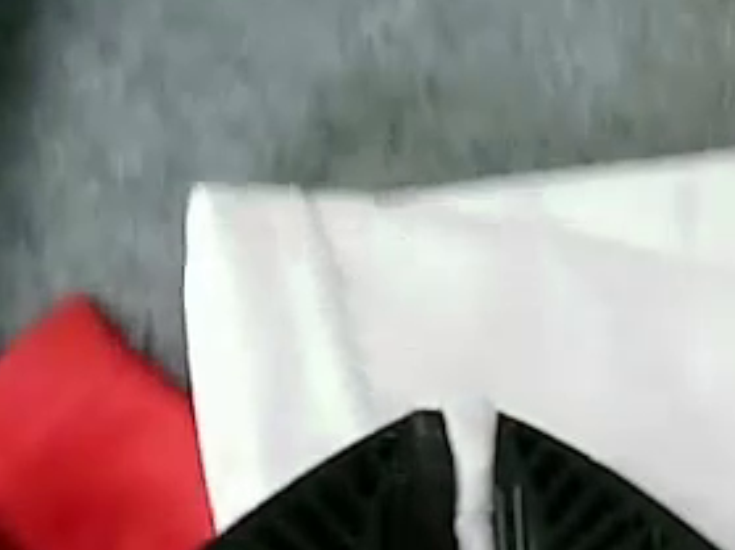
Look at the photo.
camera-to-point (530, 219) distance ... 9 inches
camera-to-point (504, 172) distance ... 9 inches
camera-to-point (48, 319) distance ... 9 inches
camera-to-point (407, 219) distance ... 9 inches
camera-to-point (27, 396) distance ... 9 inches
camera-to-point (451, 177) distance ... 9 inches
